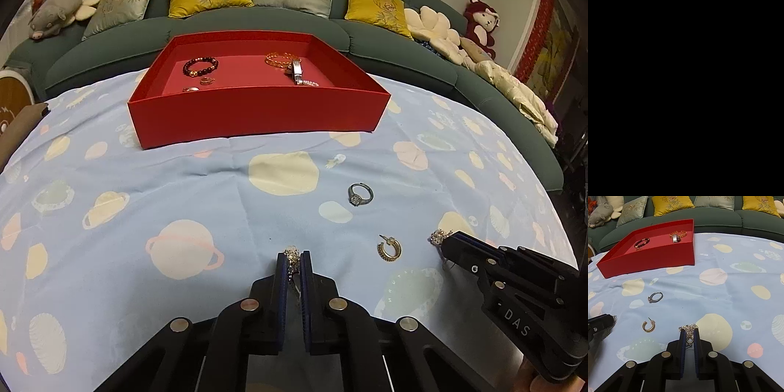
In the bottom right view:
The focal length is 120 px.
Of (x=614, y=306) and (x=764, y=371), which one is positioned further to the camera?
(x=614, y=306)

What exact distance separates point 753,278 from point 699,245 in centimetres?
16.9

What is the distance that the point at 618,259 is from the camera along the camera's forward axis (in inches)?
8.37

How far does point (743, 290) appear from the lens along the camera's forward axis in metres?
0.160

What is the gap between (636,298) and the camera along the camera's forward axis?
0.183 meters

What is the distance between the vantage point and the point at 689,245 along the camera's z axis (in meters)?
0.192

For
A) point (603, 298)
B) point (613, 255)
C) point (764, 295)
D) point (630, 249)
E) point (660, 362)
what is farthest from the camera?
point (630, 249)

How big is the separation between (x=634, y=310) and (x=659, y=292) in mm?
48

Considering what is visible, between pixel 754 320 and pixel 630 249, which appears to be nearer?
pixel 754 320

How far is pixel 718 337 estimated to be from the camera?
120mm

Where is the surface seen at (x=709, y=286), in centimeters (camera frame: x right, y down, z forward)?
(3.5, -1.1, 17.6)

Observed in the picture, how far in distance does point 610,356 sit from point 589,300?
17.4 cm

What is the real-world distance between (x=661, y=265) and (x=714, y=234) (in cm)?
21.7

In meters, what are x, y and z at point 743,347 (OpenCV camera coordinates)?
(0.063, 0.057, 0.106)

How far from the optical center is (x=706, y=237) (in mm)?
317

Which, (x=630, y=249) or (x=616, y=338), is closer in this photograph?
(x=616, y=338)

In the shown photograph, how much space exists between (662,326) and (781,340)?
15.4 centimetres

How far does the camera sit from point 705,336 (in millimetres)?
123

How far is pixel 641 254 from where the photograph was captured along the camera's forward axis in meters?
0.206

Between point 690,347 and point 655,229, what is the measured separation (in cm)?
41.6

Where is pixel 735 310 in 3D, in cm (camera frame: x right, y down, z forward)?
(6.5, 2.0, 14.1)

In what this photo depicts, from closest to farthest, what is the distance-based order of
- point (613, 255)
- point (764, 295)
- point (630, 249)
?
point (764, 295) < point (613, 255) < point (630, 249)

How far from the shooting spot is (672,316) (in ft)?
0.489
